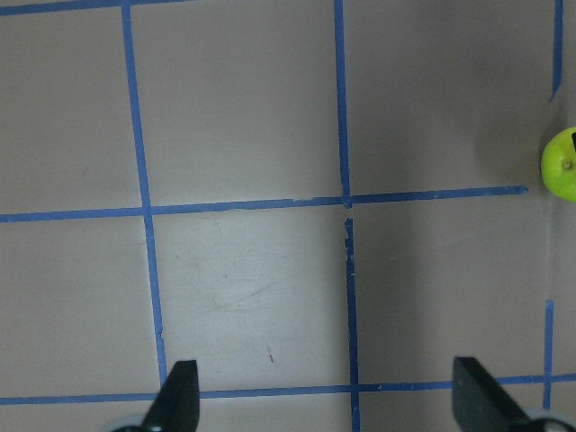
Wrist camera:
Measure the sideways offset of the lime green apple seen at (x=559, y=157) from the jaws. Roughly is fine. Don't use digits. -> twenty-seven centimetres to the right
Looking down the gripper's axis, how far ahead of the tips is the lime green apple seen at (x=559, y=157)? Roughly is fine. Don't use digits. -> thirty centimetres
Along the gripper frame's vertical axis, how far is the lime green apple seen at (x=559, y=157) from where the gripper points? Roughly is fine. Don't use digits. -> nine centimetres up
